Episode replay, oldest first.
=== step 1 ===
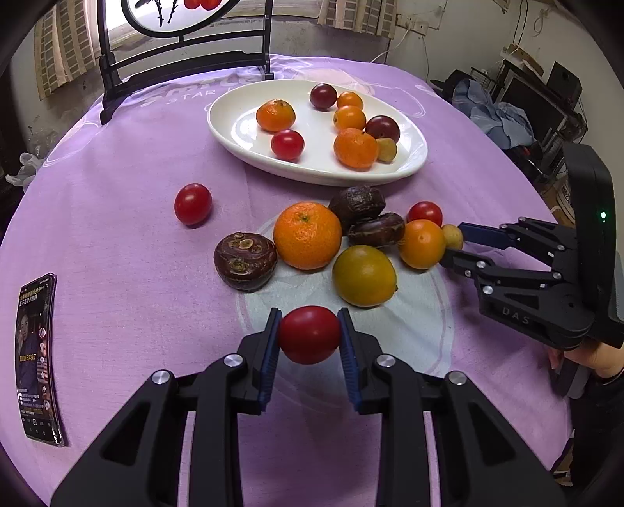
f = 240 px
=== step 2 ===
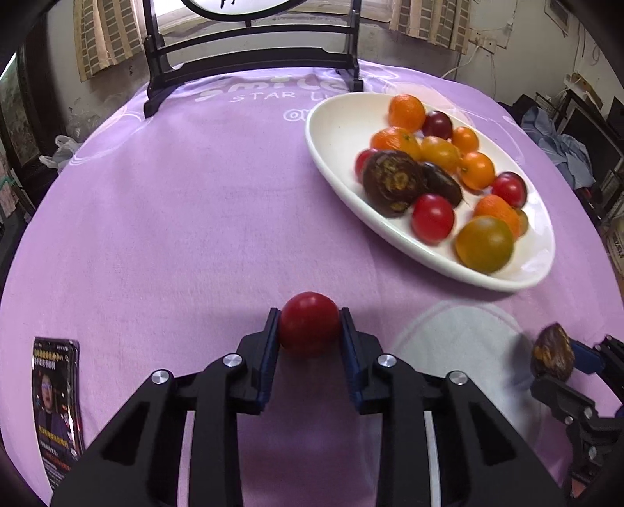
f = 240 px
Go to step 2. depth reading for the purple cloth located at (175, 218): 0.159 meters
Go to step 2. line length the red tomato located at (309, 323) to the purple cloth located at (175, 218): 0.130 meters
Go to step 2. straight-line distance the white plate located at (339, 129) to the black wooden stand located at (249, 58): 0.263 meters
